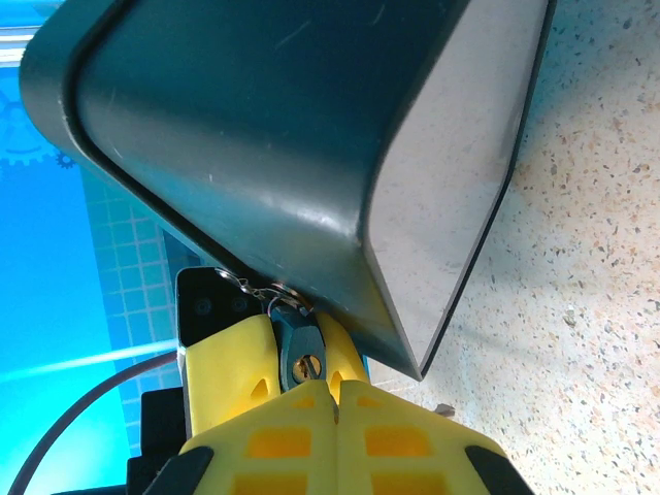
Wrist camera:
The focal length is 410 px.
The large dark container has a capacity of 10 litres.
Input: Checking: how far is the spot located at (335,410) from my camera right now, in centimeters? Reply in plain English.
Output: From the lens, the spot located at (335,410) is about 7.5 centimetres away.
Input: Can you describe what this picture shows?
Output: A yellow gripper is at a small dark lock with a metal chain, next to a large dark container with a pale panel, above a speckled surface.
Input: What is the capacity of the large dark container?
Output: 10 litres
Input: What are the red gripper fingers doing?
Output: The fingers are yellow, not red; they're around a small lock.
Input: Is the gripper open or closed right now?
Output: It looks mostly closed, with its finger tips together.
